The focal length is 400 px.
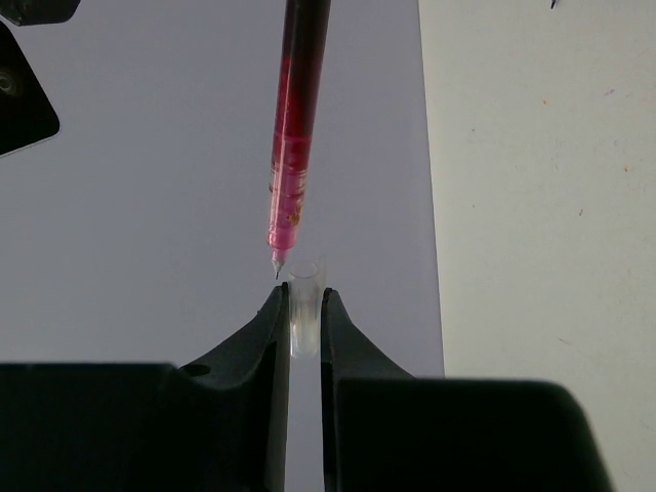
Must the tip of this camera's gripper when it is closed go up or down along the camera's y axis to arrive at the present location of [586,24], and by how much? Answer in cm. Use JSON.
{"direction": "up", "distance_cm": 19.0}

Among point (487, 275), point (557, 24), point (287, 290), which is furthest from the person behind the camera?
point (487, 275)

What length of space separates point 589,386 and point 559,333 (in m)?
0.053

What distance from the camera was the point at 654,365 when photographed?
28.3 centimetres

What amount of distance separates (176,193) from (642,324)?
591 millimetres

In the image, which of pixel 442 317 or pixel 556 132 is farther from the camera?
pixel 442 317

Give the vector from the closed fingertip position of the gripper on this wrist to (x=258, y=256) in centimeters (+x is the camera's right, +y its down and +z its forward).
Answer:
(-10.4, -0.4, 50.6)

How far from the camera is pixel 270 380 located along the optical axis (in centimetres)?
8.0

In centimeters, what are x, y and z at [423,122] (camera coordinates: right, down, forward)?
(15.9, -20.7, 65.5)

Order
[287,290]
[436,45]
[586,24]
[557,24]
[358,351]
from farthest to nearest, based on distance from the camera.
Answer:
1. [436,45]
2. [557,24]
3. [586,24]
4. [287,290]
5. [358,351]

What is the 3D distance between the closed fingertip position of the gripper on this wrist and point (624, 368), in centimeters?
29.8

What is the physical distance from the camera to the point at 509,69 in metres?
0.408

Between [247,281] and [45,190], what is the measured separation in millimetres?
330

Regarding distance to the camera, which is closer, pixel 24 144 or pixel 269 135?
pixel 24 144

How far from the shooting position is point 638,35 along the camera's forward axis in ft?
0.866

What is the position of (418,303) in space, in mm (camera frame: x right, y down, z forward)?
(161, 96, 700)

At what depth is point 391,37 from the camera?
0.631 meters

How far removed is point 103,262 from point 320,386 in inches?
16.25

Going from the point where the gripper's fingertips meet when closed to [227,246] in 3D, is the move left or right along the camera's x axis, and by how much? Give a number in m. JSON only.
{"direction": "left", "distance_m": 0.154}

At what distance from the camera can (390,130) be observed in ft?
2.136

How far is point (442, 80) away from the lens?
57.2cm

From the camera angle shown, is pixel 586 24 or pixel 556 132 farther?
pixel 556 132

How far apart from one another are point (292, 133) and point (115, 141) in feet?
1.988

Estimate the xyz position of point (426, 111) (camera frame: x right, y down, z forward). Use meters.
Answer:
(0.162, -0.221, 0.645)

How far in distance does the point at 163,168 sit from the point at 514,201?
0.498m

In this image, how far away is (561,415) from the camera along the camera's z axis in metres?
0.033

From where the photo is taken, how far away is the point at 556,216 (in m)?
0.367
